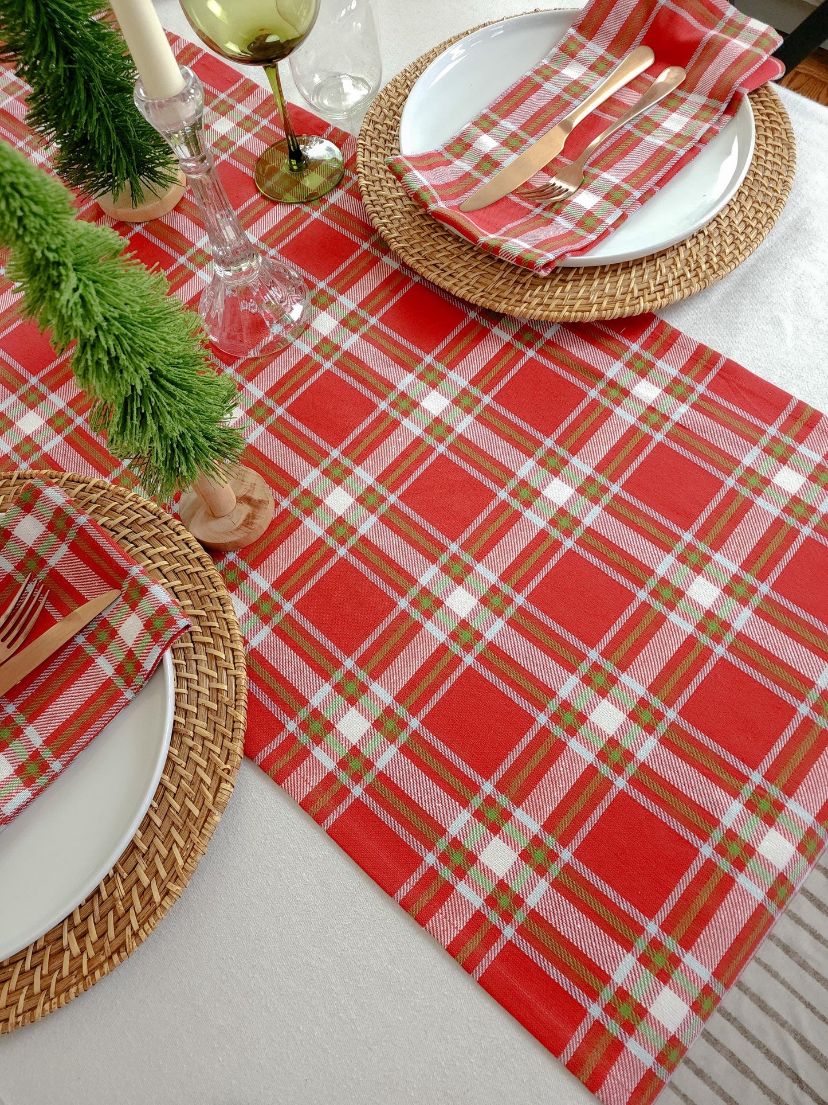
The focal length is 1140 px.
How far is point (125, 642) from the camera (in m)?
0.691
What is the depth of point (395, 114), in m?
0.916
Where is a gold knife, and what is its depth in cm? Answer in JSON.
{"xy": [556, 135], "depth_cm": 84.4}
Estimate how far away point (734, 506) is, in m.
0.756
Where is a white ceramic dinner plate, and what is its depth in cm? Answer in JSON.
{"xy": [519, 54], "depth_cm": 91.8}
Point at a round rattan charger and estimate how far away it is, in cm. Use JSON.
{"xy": [572, 282], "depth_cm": 81.7}
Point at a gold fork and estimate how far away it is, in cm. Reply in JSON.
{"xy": [576, 169], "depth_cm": 83.2}
